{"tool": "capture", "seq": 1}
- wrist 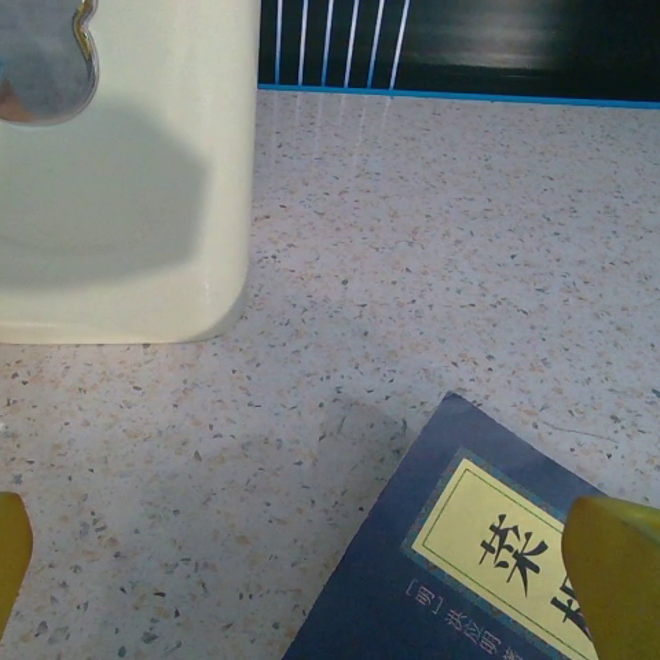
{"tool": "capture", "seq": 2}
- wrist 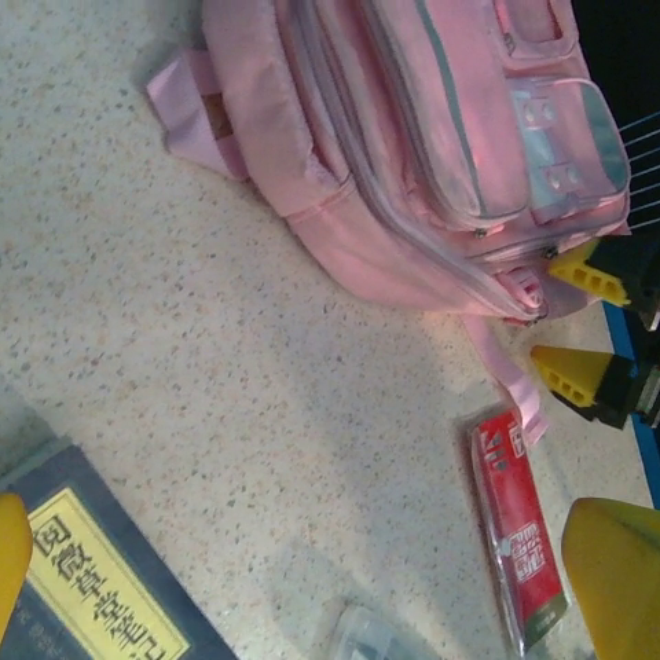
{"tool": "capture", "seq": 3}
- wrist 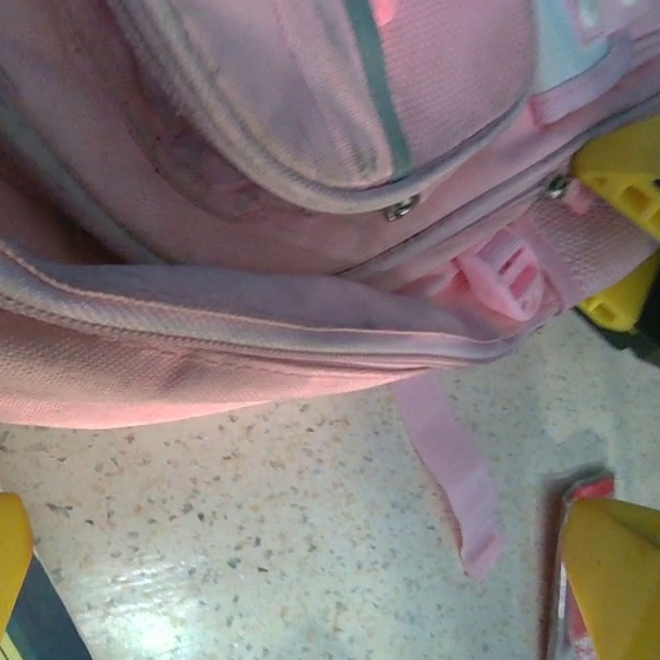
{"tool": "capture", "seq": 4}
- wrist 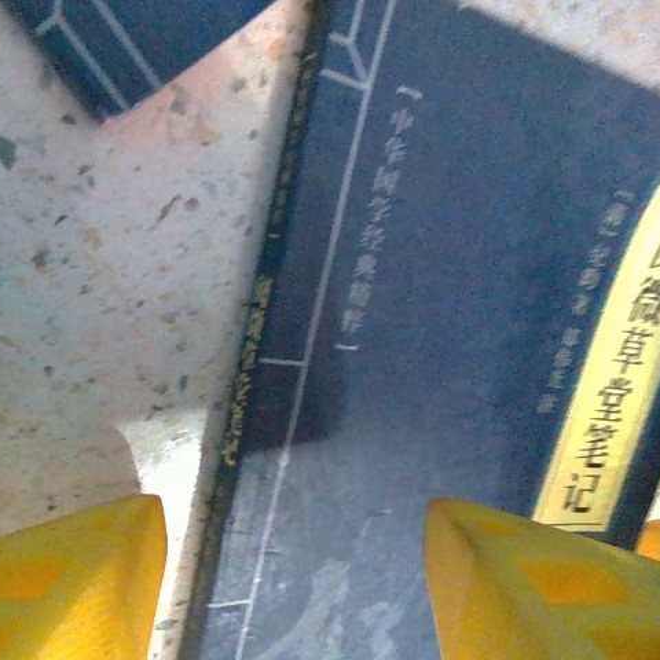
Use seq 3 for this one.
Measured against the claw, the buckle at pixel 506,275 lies right.
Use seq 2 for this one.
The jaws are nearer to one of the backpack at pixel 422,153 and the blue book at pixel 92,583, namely the blue book.
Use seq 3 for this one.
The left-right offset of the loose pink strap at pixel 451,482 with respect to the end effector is 2.7 in to the right.
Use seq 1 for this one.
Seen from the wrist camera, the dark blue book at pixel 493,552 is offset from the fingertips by 2.2 in to the right.
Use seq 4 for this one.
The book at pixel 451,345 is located 2.0 in from the end effector's fingertips.
